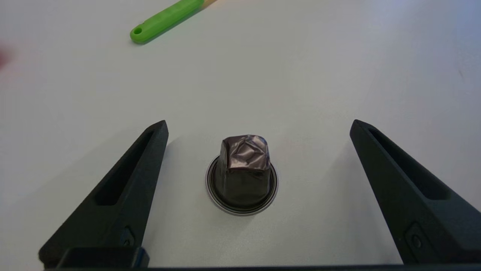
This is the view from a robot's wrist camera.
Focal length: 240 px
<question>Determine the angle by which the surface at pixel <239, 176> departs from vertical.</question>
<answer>14 degrees</answer>
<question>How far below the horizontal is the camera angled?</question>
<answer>54 degrees</answer>
